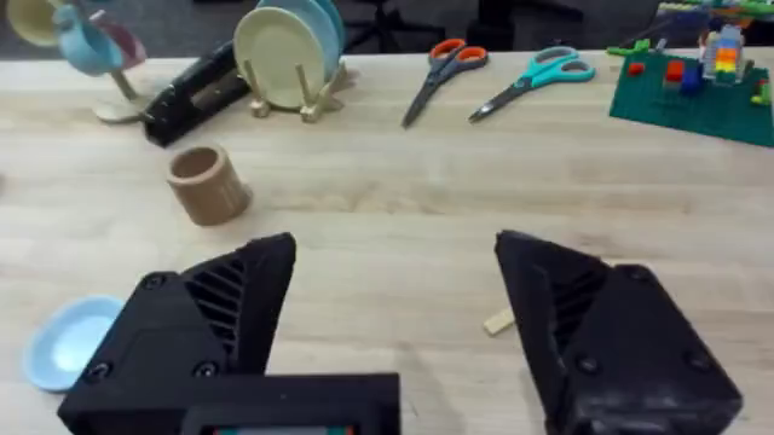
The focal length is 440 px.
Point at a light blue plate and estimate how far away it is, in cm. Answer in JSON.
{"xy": [63, 346], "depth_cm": 35.3}
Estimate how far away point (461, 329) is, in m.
0.343
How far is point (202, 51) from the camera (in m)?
2.504
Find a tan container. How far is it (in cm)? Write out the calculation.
Pixel: (211, 191)
Edge pixels: (186, 149), (228, 220)
Span in pixels = √((228 − 186)² + (220 − 149)²) = 82 px
Physical span ≈ 7.9 cm
Distance from the camera = focal length × physical span / span in pixels = 440 × 7.9 / 82 = 42.4 cm
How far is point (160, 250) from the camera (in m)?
0.418
